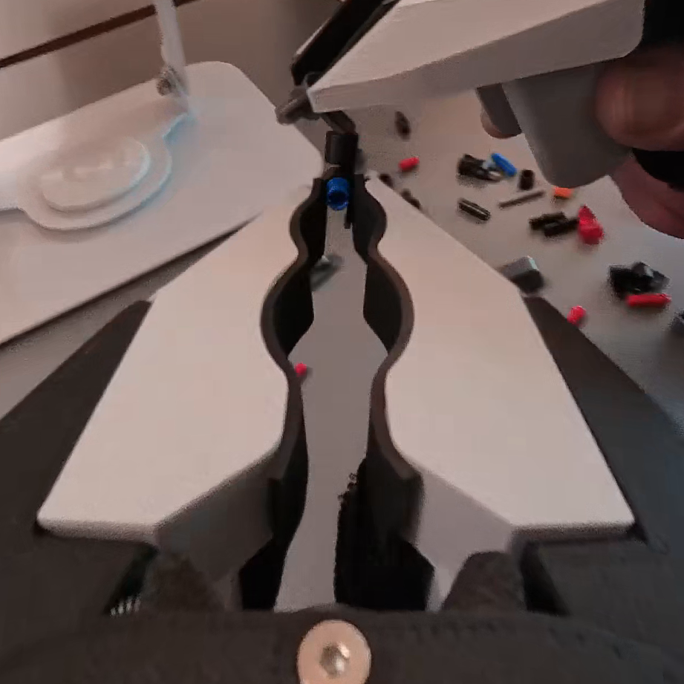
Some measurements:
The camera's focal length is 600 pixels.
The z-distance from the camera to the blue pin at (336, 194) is 0.130m.
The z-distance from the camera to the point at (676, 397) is 0.226m.
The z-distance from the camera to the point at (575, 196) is 0.285m.
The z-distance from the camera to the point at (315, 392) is 0.246m.
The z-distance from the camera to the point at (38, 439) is 0.075m.
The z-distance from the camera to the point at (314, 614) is 0.057m.
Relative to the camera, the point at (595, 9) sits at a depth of 0.096m.
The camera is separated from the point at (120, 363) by 0.085m.
